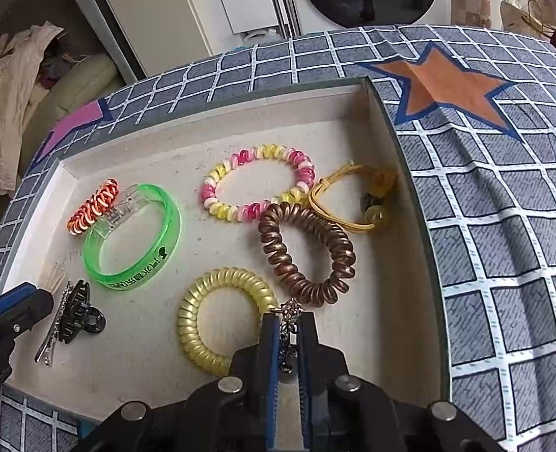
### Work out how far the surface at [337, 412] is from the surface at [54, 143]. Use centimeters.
Somewhere around 48.8 cm.

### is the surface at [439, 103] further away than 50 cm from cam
nope

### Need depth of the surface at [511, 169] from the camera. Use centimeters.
Somewhere near 16.3 cm.

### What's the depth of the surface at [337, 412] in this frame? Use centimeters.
Looks like 6.7 cm.

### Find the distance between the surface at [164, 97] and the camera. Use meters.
Estimated at 0.323 m.

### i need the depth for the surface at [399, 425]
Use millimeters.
60 mm from the camera.

